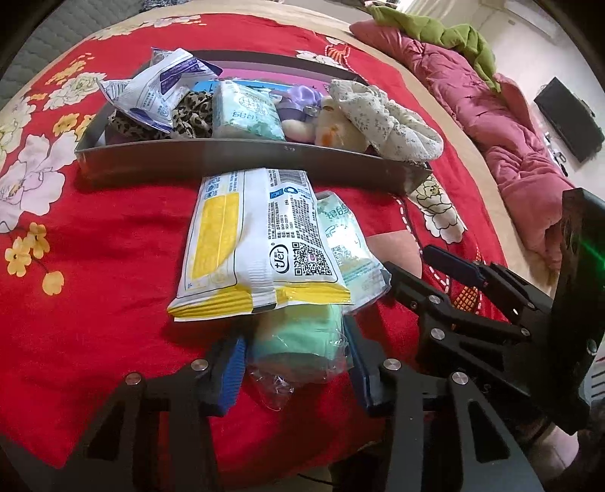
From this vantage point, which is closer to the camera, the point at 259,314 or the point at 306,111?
the point at 259,314

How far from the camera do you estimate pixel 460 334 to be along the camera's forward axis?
0.310 feet

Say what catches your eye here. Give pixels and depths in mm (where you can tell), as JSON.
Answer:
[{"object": "cream floral cloth", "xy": [389, 117], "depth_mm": 151}, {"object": "grey tray", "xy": [242, 159], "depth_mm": 143}, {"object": "pale green tissue pack", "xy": [348, 242], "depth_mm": 139}, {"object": "white-and-yellow wipes pack", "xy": [257, 242], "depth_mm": 96}, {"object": "pink quilt", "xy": [503, 125]}]

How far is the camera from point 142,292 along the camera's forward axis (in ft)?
0.359

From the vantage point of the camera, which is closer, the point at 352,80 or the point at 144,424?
the point at 144,424

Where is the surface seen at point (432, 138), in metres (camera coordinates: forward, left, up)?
(0.156, -0.114, 0.104)

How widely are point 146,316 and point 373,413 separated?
0.386ft

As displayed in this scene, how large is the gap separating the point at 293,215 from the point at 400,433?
98 millimetres

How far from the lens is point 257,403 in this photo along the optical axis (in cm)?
10.8

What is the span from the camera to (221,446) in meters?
0.091

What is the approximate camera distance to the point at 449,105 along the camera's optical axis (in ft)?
1.774

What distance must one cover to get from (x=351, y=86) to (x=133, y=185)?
0.597 feet

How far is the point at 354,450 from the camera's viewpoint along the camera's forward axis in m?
0.117

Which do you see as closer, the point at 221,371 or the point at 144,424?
the point at 144,424

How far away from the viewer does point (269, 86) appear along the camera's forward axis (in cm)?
22.7

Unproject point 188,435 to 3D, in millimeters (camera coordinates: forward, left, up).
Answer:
(43, 29, -46)

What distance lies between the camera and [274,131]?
139mm

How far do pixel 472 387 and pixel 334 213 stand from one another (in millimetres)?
123
